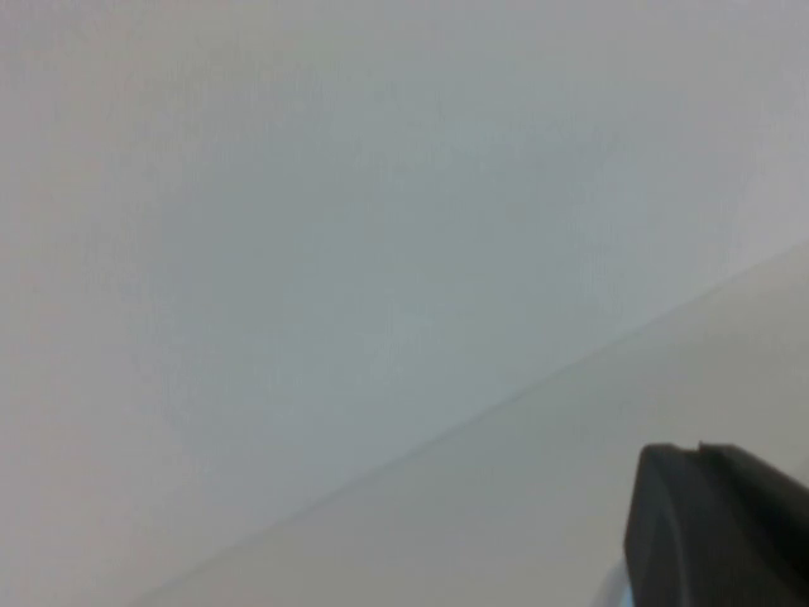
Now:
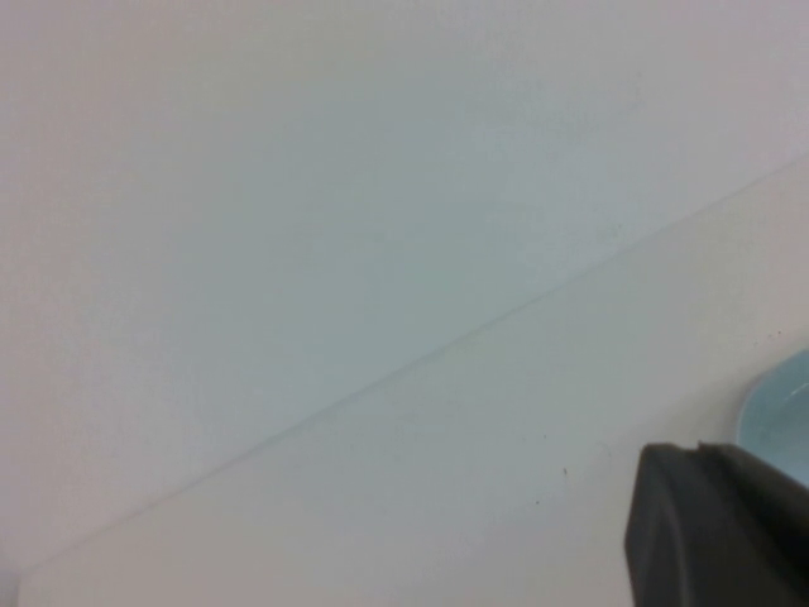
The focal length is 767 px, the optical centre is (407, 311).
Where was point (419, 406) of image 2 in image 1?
[323, 553]
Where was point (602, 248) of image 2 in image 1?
[506, 392]
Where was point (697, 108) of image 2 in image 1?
[600, 273]
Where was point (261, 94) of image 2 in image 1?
[189, 276]
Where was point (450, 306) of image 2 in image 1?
[360, 450]
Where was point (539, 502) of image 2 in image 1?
out of view
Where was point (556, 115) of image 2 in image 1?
[475, 284]
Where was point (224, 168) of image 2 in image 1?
[143, 344]
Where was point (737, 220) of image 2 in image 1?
[628, 370]
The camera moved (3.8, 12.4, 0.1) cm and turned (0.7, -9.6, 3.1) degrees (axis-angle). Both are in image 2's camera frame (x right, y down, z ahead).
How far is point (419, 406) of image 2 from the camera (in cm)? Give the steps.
Match in image 1: (323, 553)
Lens distortion: small
Corrected for the turn = (323, 553) rotated by (-0.7, 9.6, -3.1) degrees = (465, 563)
Disparity in y = 563 - 406 = 157 px
Pixels from centre = 563 - 311 = 252 px
Depth = (focal length · move down - pixels from centre · move ahead) / disparity = (767 · 12.4 - 252 · 0.1) / 157 = (9510.8 - 25.2) / 157 = 9485.6 / 157 = 60.4 cm
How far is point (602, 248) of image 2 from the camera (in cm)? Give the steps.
Match in image 1: (506, 392)
Lens distortion: small
Corrected for the turn = (506, 392) rotated by (-0.7, 9.6, -3.1) degrees = (646, 395)
Disparity in y = 395 - 248 = 147 px
Pixels from centre = 395 - 311 = 84 px
Depth = (focal length · move down - pixels from centre · move ahead) / disparity = (767 · 12.4 - 84 · 0.1) / 147 = (9510.8 - 8.4) / 147 = 9502.4 / 147 = 64.6 cm
